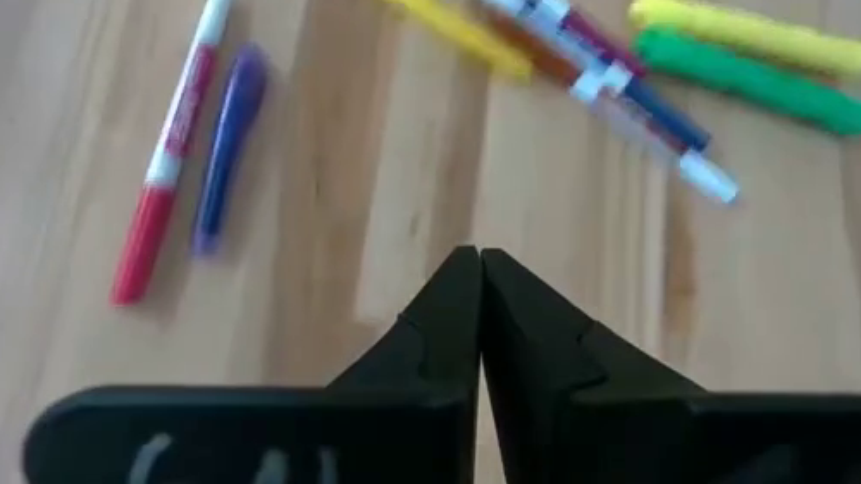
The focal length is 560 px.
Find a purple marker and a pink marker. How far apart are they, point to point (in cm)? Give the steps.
Purple marker: at (243, 99), depth ≈ 22.8 cm
Pink marker: at (162, 174), depth ≈ 21.3 cm
Gap across the image ≈ 4.1 cm
Depth gap = 22.8 − 21.3 = 1.5 cm
Total distance = √(gap across the image² + depth gap²) = √(4.1² + 1.5²) = 4.4 cm
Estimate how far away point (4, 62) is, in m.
0.22
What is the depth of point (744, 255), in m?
0.26
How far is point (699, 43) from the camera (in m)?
0.26
